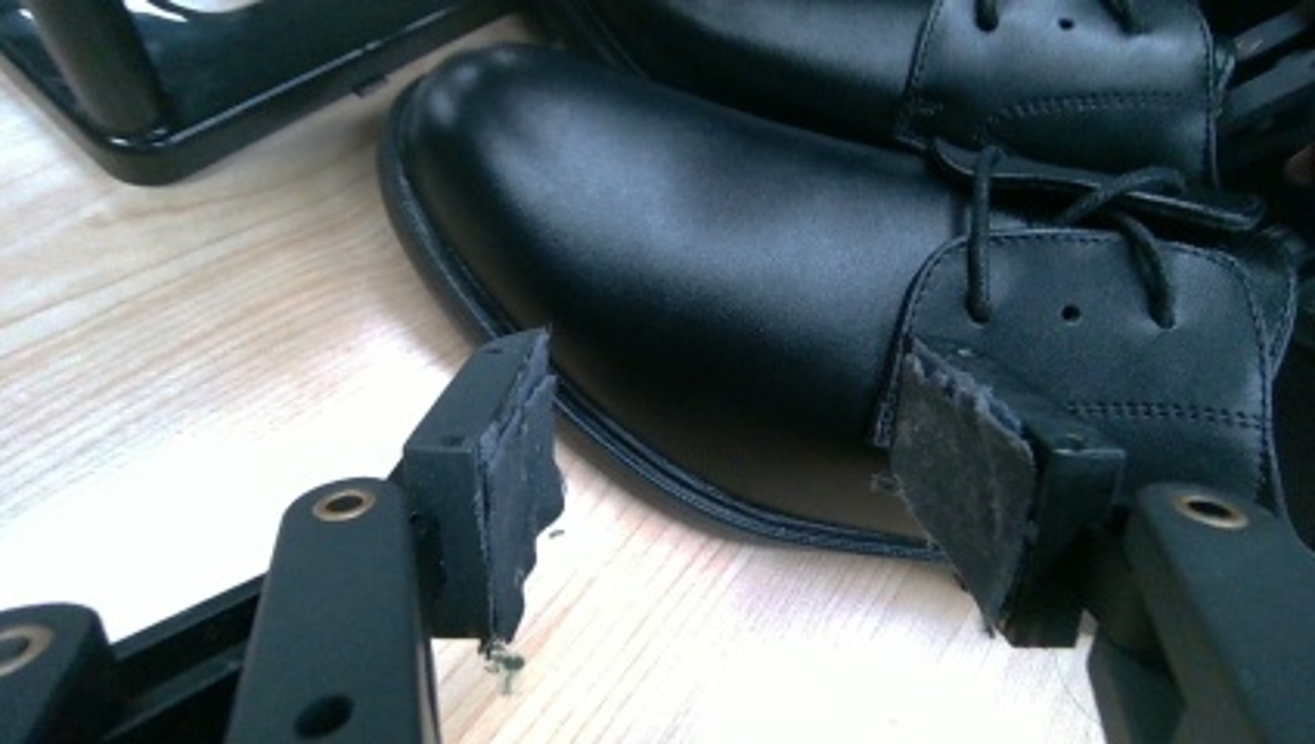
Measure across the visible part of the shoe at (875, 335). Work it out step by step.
True span ≈ 18.5 cm
Edges: (404, 243), (1268, 412)
Apparent span = √((1268 - 404)² + (412 - 243)²) = 880 px
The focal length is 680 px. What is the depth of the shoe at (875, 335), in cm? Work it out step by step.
Distance from the camera = focal length · true span / apparent span = 680 · 18.5 / 880 = 14.3 cm
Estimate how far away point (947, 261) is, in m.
0.144
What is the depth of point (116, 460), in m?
0.144
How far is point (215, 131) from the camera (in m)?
0.169
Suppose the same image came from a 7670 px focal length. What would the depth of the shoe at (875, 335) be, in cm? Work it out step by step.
Distance from the camera = focal length · true span / apparent span = 7670 · 18.5 / 880 = 161.2 cm
